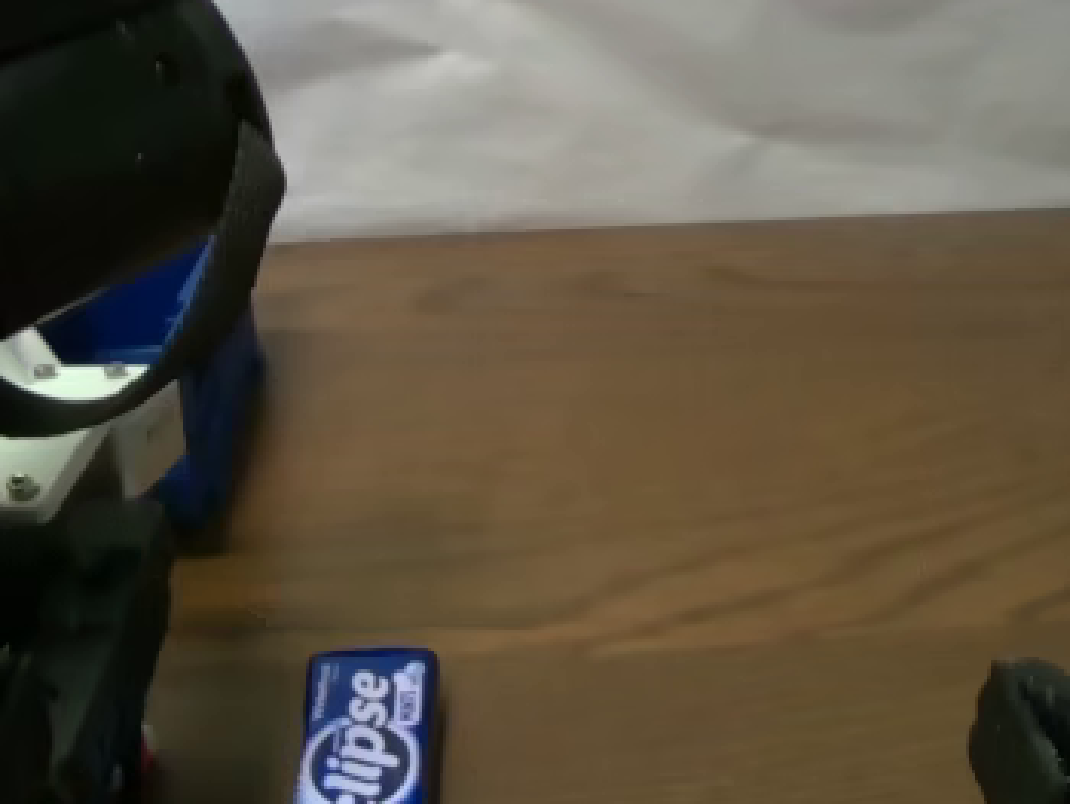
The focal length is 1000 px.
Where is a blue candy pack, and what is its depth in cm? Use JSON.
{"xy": [365, 784], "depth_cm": 25.9}
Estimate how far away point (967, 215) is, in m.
0.64
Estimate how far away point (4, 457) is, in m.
0.24
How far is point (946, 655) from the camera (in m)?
0.32
